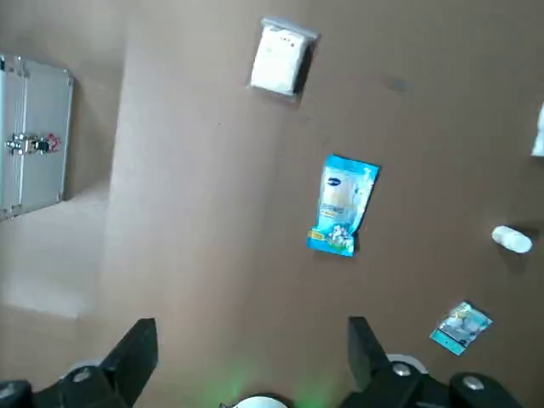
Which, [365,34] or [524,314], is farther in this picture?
[524,314]

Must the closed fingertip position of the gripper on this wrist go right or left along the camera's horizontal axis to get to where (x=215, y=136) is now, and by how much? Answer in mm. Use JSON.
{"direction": "left", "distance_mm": 95}

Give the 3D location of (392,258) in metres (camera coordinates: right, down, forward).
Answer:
(0.225, 0.101, 0.620)

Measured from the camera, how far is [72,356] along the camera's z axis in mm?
728

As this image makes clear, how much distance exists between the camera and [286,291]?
0.65 metres

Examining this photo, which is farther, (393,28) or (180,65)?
(180,65)

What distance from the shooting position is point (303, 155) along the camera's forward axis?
23.18 inches

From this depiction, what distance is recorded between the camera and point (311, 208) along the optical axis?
2.001 ft

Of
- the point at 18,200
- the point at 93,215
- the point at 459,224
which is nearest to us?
the point at 18,200

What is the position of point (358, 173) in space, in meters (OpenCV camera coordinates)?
(0.151, -0.056, 0.584)

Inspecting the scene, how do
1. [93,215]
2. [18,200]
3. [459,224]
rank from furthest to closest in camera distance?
1. [93,215]
2. [459,224]
3. [18,200]

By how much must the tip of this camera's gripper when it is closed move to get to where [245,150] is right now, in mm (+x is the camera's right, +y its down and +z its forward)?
(-42, -153, 440)

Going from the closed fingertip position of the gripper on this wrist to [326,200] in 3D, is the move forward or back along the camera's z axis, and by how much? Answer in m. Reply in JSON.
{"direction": "forward", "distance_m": 0.436}

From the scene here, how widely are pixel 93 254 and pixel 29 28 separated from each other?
426 millimetres

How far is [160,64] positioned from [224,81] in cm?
11.8

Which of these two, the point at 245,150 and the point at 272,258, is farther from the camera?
the point at 272,258

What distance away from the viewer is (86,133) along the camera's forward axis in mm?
611

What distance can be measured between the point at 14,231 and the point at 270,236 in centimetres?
52.9

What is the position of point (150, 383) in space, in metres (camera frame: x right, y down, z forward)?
(-0.275, 0.398, 0.728)

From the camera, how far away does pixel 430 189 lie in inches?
23.03

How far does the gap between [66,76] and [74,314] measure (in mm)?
486

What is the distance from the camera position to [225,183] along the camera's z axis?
612mm

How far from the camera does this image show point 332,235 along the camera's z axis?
0.60 m

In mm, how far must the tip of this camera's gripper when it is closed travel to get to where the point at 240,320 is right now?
552

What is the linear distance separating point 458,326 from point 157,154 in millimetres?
664

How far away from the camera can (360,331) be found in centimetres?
12.2

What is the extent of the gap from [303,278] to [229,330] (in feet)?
0.64
